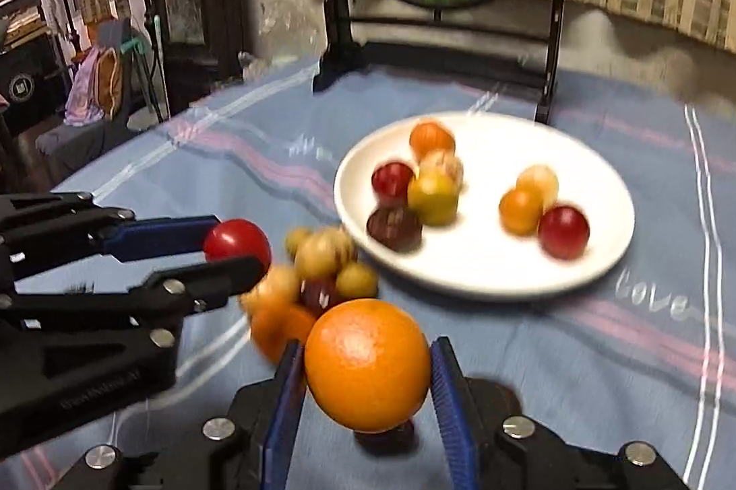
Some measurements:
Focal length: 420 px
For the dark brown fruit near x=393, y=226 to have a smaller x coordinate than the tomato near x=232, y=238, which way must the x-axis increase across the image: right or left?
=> left
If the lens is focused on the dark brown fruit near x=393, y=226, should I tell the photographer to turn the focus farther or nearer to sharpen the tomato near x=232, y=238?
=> nearer
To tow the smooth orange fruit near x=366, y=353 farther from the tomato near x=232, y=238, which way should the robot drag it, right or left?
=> right
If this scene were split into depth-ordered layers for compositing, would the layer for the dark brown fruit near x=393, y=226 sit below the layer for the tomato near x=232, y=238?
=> yes
